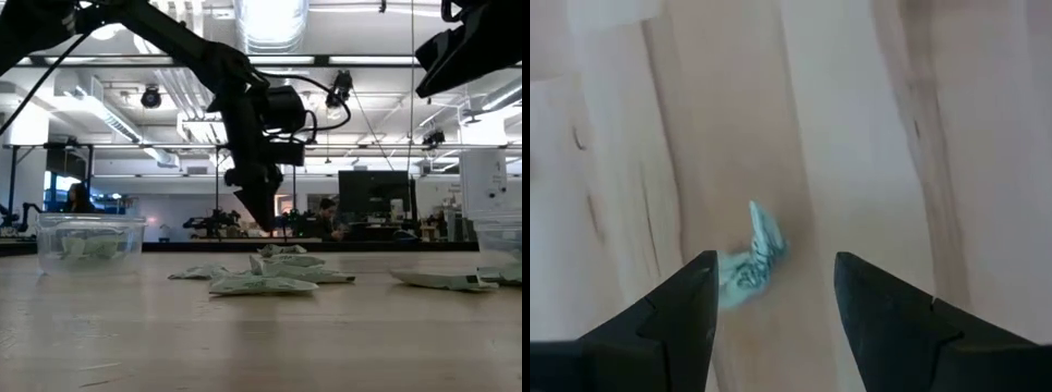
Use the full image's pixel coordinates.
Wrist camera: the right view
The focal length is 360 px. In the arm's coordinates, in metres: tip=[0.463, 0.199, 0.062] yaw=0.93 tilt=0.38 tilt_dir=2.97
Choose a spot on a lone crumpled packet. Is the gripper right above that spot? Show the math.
Lone crumpled packet: pixel (758, 248)
Spot straight below the gripper: (787, 251)
Error right in the image ≈ -0.010 m
Error up in the image ≈ 0.003 m
Image right, in the arm's axes = (cos(yaw), sin(yaw)) = (cos(0.93), sin(0.93)) = (0.598, 0.802)
Image up, in the arm's axes = (-sin(yaw), cos(yaw)) = (-0.802, 0.598)
Move = error right * image right + error up * image up = -0.010 * (0.598, 0.802) + 0.003 * (-0.802, 0.598) = (-0.008, -0.006) m
Goal = tip + move = (0.463, 0.199) + (-0.008, -0.006) = (0.455, 0.193) m
Length of the move = sqrt((-0.008)^2 + (-0.006)^2) = 0.010 m
Lined up (within 0.02 m)? 0.010 < 0.02, so yes
